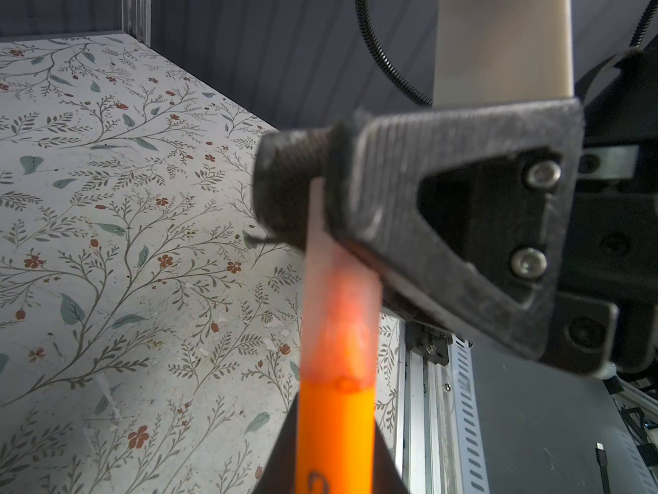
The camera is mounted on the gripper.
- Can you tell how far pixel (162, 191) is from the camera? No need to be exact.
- Close to 15 inches.
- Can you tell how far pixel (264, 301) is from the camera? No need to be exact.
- Close to 13 inches.
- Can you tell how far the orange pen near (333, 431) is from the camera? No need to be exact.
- Close to 2 inches.
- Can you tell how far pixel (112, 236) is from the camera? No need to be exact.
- Close to 12 inches.
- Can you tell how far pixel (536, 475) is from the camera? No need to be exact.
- Close to 14 inches.
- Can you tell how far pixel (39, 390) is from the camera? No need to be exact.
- Close to 8 inches.
